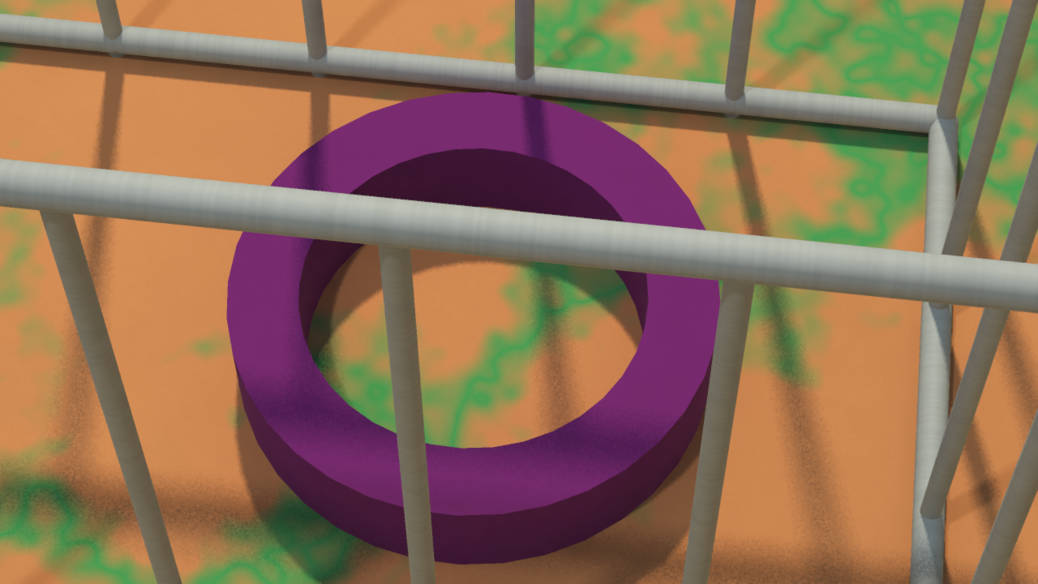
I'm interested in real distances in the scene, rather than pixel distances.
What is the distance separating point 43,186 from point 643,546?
0.691ft

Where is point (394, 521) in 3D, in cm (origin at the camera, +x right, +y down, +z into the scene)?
(-2.6, 4.8, 50.3)

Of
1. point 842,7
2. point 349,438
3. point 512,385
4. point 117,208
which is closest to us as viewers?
point 117,208

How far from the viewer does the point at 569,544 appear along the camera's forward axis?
1.694ft

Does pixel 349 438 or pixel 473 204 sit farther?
pixel 473 204

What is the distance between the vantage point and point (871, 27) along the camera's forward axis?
23.19 inches

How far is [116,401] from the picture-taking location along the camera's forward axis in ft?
1.30

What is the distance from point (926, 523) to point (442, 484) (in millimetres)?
104

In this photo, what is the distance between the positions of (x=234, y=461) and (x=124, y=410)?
0.13 metres

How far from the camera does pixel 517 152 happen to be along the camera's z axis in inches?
21.30

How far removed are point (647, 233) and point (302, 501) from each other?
0.667ft

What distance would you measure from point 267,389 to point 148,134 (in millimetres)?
93

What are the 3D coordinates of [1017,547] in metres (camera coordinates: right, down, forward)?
(0.107, 0.055, 0.517)

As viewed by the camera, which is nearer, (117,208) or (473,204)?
(117,208)

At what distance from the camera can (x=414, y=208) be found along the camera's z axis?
34.0cm

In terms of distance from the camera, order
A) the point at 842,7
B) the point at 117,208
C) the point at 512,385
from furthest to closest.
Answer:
1. the point at 842,7
2. the point at 512,385
3. the point at 117,208

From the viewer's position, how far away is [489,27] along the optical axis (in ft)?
1.93

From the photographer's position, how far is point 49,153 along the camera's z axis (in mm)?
570

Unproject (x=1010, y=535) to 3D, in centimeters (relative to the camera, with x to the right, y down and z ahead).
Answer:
(8.1, 4.0, 39.8)

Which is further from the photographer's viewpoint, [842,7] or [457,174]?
[842,7]

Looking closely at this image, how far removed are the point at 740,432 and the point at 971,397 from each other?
7.7 cm

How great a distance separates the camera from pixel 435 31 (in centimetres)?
58.9

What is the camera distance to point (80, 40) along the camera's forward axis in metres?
0.58
